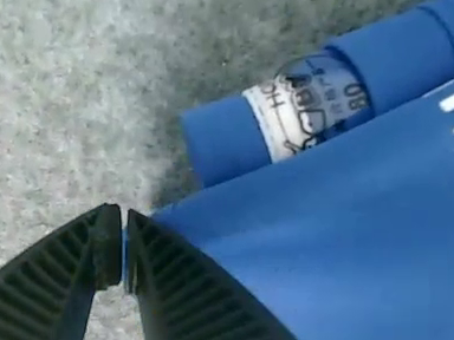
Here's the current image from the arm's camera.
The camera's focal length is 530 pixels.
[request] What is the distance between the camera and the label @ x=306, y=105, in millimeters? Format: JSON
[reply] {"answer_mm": 124}
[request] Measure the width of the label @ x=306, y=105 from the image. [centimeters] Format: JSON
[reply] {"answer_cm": 2.5}
